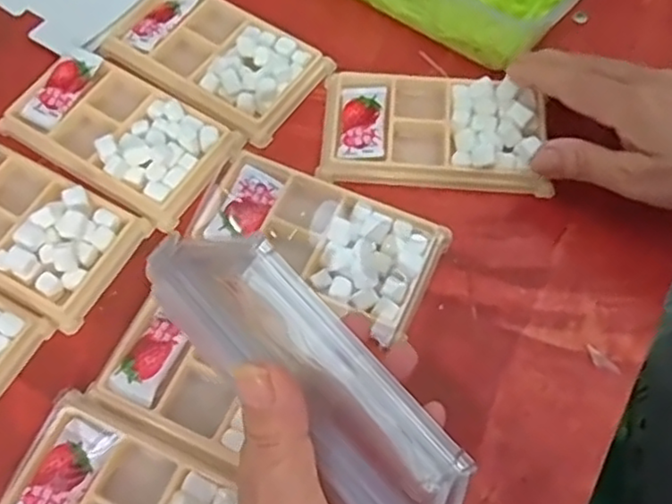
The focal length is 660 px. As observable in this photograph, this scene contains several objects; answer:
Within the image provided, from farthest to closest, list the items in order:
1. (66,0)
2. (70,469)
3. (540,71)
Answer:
1. (66,0)
2. (540,71)
3. (70,469)

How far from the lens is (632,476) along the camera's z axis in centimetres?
93.1

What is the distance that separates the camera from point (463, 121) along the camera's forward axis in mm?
412

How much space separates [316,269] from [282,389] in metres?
0.17

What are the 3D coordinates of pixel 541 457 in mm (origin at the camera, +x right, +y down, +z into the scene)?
(103, 104, 330)

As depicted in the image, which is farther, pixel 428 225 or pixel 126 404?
pixel 428 225

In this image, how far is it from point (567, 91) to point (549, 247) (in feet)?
0.28

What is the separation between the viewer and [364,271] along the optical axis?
36.7 cm

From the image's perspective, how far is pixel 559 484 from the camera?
1.061 ft

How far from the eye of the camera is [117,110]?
0.42m

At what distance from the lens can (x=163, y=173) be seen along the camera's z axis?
393mm

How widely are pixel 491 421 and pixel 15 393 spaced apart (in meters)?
0.25

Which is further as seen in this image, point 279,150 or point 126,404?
point 279,150

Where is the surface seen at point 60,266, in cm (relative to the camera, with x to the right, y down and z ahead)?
(-15.2, 0.8, 35.8)

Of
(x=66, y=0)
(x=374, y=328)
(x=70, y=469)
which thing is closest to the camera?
(x=70, y=469)

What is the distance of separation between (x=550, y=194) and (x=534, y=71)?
7.0cm

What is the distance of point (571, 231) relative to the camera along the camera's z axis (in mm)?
390

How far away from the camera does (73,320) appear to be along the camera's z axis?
0.35 metres

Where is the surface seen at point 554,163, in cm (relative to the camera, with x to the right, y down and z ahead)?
(11.9, -4.8, 37.4)

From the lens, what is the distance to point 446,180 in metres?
0.40

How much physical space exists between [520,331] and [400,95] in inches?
6.60

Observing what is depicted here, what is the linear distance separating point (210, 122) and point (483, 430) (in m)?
0.24

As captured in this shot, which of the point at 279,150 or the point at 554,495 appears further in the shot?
the point at 279,150
